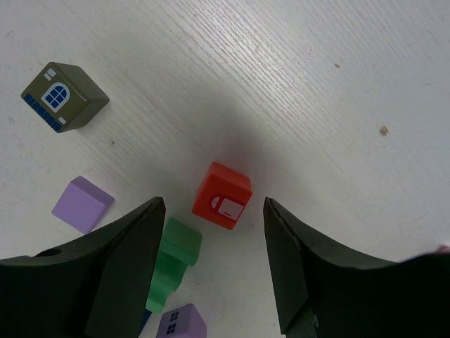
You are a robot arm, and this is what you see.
- Robot, is the purple block at [83, 203] under 6 centimeters from your finger tips?
Options: No | Yes
- No
- Tell me the along-axis distance from the gripper's tips to the red block at [223, 195].
- 1.5 centimeters.
- Looking at this photo, what's the depth of the green stepped block at [178, 253]?
Options: 10.7 centimeters | 18.3 centimeters | 31.4 centimeters | 53.9 centimeters
- 18.3 centimeters
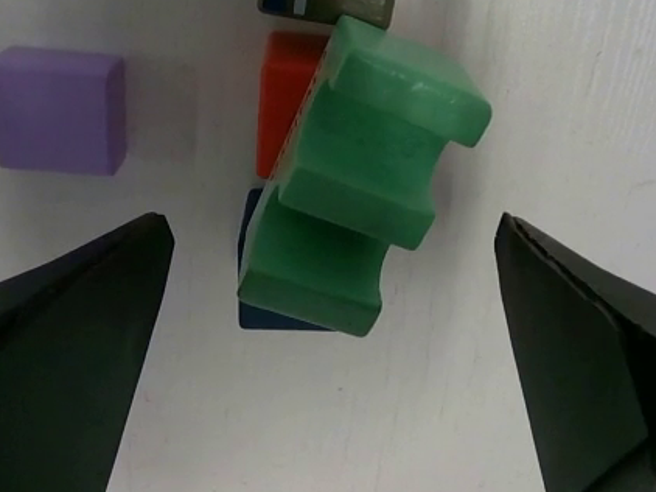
- Robot, is the green block at [390, 100] under 2 centimeters from your finger tips?
Options: Yes | No
- No
- Tell me the along-axis distance from the gripper's tips to the plain purple cube at [58, 100].
- 2.6 centimeters.
- Looking at this photo, what's the depth of the red block at [293, 56]?
Options: 14.3 centimeters | 7.5 centimeters
- 14.3 centimeters
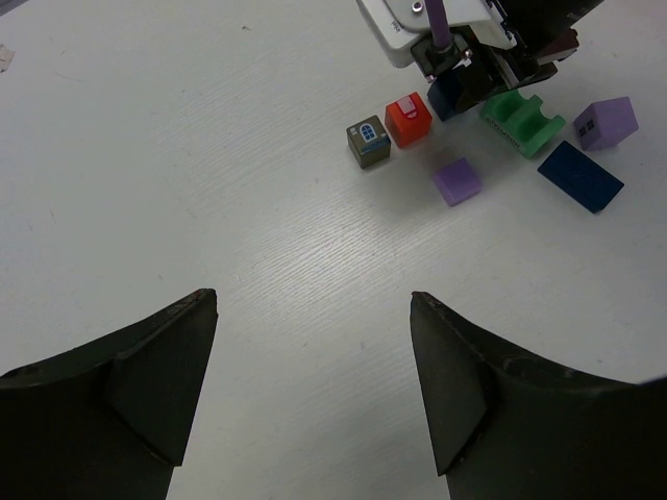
- Robot, is the purple block at [608, 122] under 70 centimeters from your finger tips?
Options: No | Yes
- Yes
- Tell me the along-axis distance from the gripper's tips to the green stepped block at [517, 119].
Options: 30.8 centimeters | 21.7 centimeters | 15.3 centimeters
- 21.7 centimeters
- Looking at this photo, what's the depth of the blue block at [568, 167]?
Options: 8.8 centimeters | 21.5 centimeters | 13.8 centimeters | 33.6 centimeters
- 33.6 centimeters
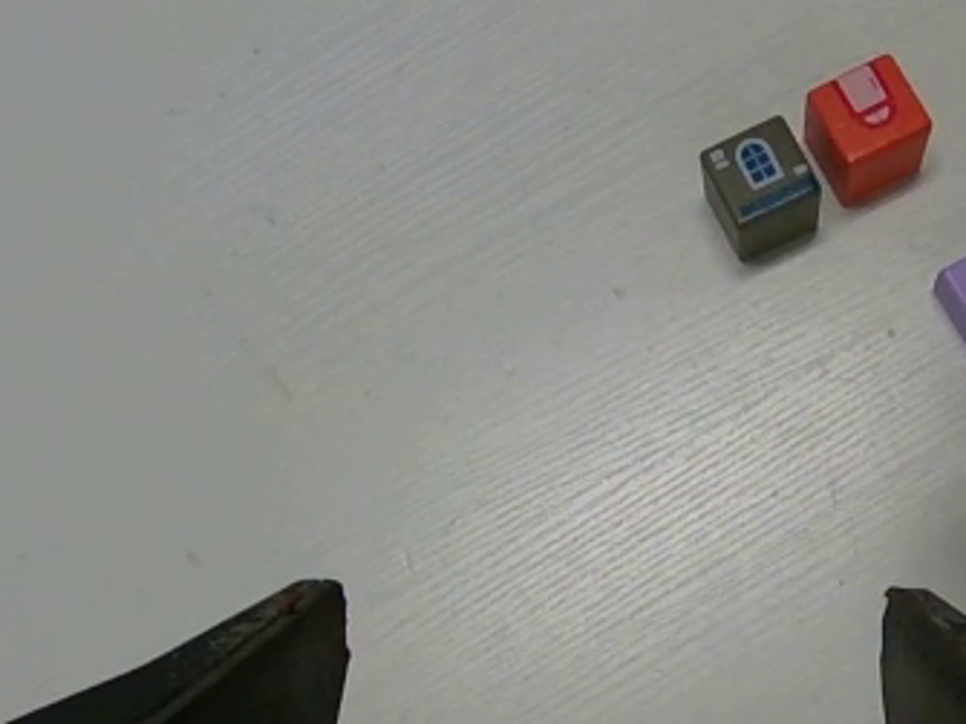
- Robot, is the red block at [863, 119] under 50 centimeters from your finger tips?
Options: Yes | No
- Yes
